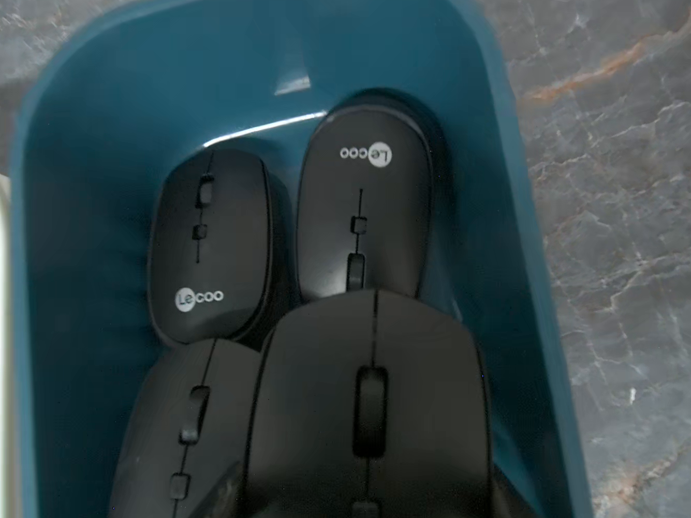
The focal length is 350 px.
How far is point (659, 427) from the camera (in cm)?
15.0
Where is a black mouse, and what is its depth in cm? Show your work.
Location: (372, 162)
Endpoints: (299, 192), (431, 207)
Size in the image = sqrt((431 - 299)**2 + (207 - 192)**2) = 133 px
Real size ~ 5.4 cm
Depth = focal length * real size / size in the image = 350 * 5.4 / 133 = 14.2 cm
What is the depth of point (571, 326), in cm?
15.7
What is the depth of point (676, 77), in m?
0.16
